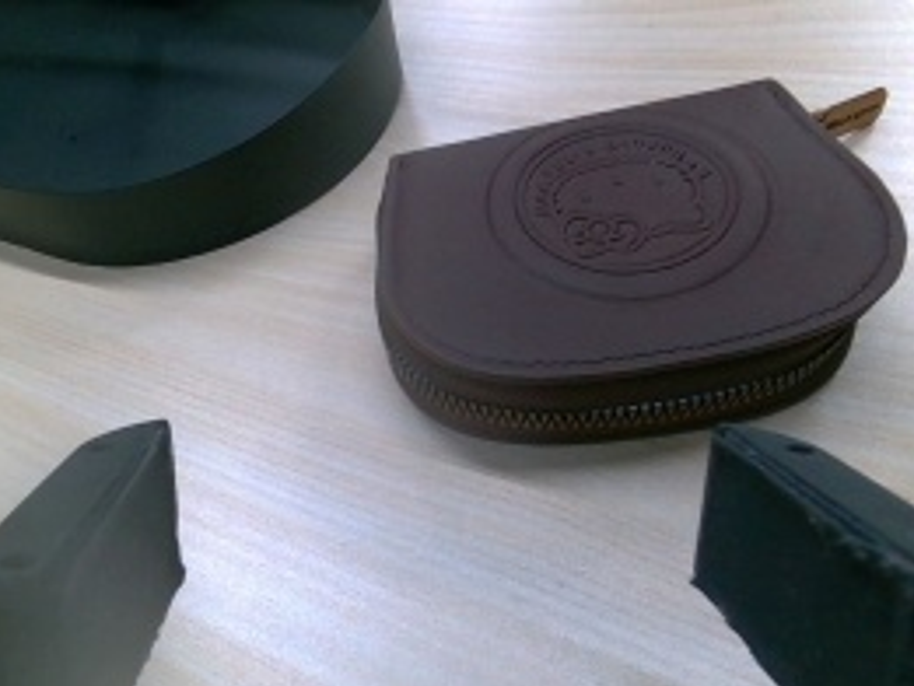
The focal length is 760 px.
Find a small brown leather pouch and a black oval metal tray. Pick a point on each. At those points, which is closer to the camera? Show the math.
Small brown leather pouch: at (642, 253), depth ≈ 15.9 cm
Black oval metal tray: at (106, 131), depth ≈ 27.9 cm
Comparison: 15.9 < 27.9
Answer: small brown leather pouch
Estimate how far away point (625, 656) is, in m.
0.140
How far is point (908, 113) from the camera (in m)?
0.202
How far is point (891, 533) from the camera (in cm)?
6.9
